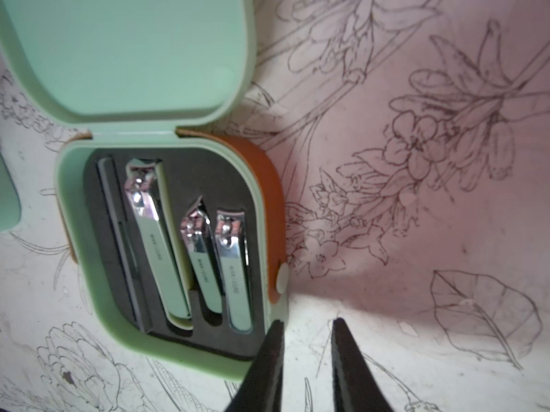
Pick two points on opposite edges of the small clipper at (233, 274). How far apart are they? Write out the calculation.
Real span: about 5.5 cm
Edge pixels: (228, 211), (239, 331)
Span in pixels = sqrt((239 - 228)^2 + (331 - 211)^2) = 121 px
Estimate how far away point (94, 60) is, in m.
0.083
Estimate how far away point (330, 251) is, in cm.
10.1
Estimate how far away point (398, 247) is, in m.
0.093
